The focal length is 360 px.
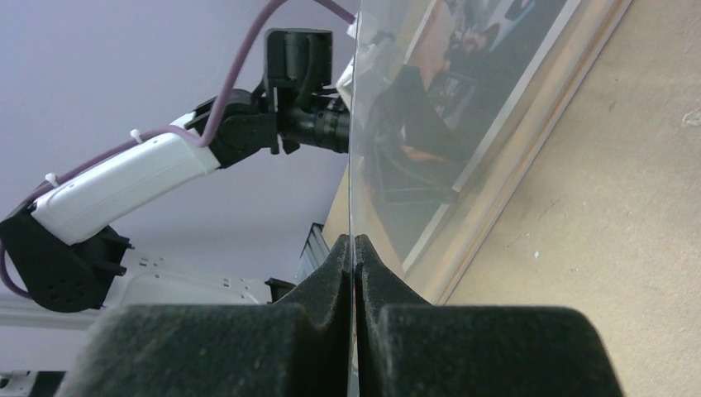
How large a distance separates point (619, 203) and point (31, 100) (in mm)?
800

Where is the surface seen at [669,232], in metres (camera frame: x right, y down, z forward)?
(0.208, 0.019, 0.236)

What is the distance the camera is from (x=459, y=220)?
39.5 cm

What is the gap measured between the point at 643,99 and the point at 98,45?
0.723 metres

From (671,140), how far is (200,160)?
1.294 ft

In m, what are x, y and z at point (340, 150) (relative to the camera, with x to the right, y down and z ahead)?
(-0.017, -0.057, 0.381)

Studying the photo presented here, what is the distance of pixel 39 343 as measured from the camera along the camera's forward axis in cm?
72.1

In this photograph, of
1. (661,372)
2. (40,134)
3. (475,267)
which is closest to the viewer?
(661,372)

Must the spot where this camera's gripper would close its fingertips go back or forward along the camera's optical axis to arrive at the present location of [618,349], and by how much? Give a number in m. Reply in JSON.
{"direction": "forward", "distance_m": 0.097}

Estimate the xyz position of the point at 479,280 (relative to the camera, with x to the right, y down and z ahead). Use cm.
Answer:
(12.7, 7.9, 37.0)

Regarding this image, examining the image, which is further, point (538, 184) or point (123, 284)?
point (123, 284)

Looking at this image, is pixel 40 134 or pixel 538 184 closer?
pixel 538 184

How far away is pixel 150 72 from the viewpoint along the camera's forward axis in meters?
0.608

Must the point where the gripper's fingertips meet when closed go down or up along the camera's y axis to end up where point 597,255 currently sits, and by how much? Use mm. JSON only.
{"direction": "down", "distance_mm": 24}

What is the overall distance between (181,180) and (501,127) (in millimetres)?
339

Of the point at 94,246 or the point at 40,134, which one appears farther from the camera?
the point at 40,134

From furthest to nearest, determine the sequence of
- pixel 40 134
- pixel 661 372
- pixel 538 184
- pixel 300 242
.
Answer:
1. pixel 300 242
2. pixel 40 134
3. pixel 538 184
4. pixel 661 372

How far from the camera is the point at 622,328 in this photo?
24.8 cm

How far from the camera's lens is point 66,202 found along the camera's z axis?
347 mm

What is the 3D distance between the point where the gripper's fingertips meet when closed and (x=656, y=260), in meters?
0.223

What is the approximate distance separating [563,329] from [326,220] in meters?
0.762

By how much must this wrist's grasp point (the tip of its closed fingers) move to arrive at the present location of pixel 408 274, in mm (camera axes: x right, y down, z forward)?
(64, 69, 286)

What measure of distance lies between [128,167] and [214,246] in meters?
0.448

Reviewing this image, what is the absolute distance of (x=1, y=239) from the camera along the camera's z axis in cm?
33.5

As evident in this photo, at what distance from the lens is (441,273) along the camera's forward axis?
1.343 ft

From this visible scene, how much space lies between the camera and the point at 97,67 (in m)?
0.582

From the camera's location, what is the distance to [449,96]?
1.292 feet
